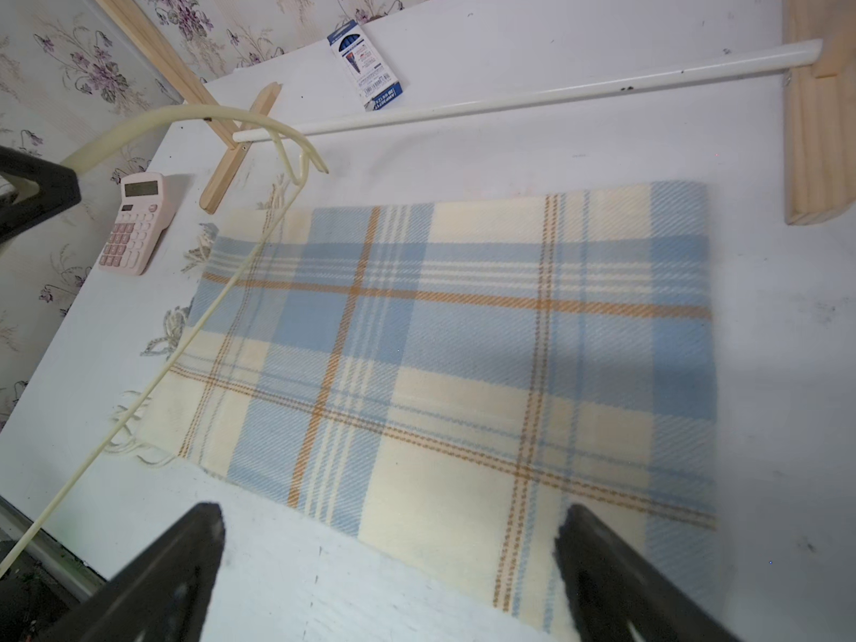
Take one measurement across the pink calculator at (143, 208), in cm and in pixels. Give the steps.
Physical span ~ 14.6 cm
Endpoints: (126, 274), (154, 172)
Apparent span = sqrt((154 - 126)**2 + (274 - 172)**2) = 106 px
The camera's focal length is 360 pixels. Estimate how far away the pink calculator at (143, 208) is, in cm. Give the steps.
Depth = focal length * physical span / apparent span = 360 * 14.6 / 106 = 49.6 cm
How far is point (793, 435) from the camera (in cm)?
18.2
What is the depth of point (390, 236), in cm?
32.6
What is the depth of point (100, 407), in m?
0.44
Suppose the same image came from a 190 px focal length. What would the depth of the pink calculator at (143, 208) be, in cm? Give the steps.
Depth = focal length * physical span / apparent span = 190 * 14.6 / 106 = 26.2 cm
